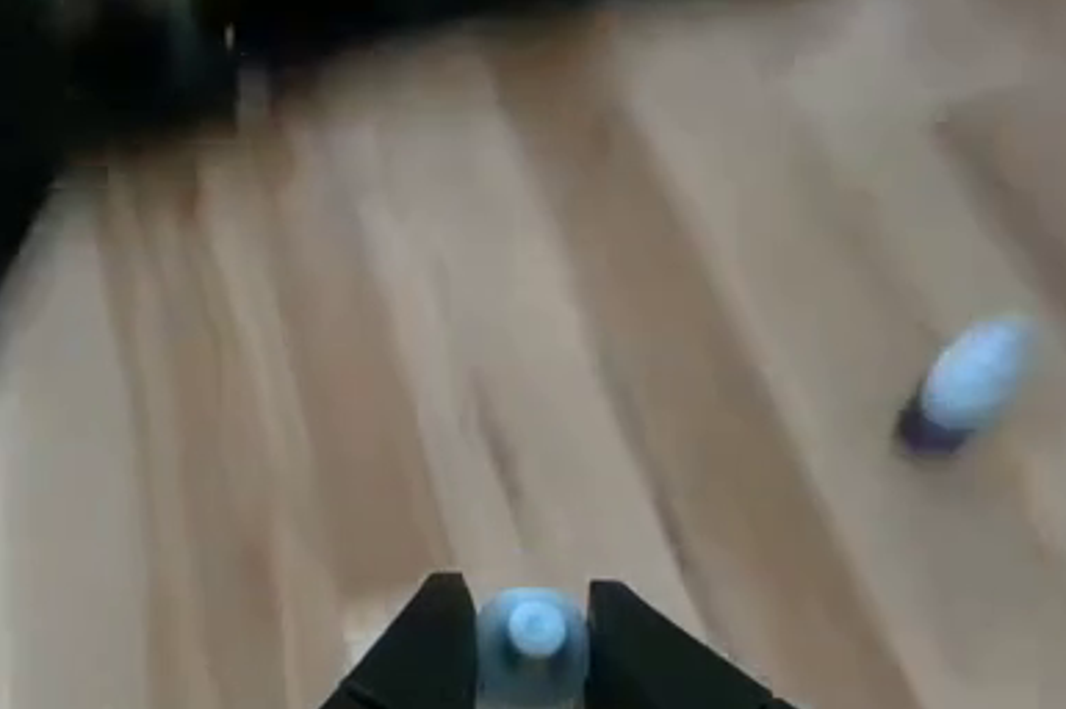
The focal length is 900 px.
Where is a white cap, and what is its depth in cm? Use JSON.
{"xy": [976, 378], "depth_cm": 21.4}
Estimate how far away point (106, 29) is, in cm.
30.3
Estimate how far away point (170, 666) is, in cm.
23.3
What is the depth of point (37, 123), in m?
0.144
